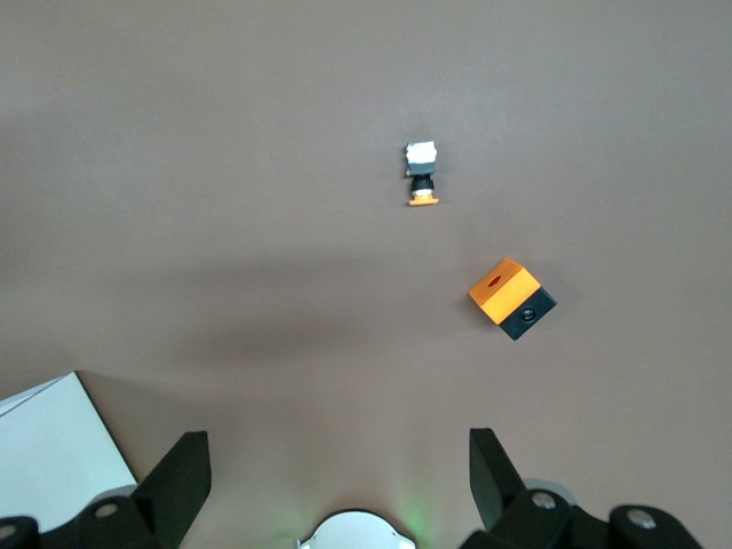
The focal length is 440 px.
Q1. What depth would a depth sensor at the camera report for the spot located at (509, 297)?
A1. 53.6 centimetres

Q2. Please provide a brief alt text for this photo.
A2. Gripper above two small objects on a plain surface

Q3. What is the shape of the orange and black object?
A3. A rectangular block

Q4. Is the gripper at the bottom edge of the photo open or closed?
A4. The gripper is open, with its two black fingers spread apart.

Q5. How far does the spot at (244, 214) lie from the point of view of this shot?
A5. 59.6 centimetres

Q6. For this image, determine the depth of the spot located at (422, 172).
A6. 55.3 centimetres

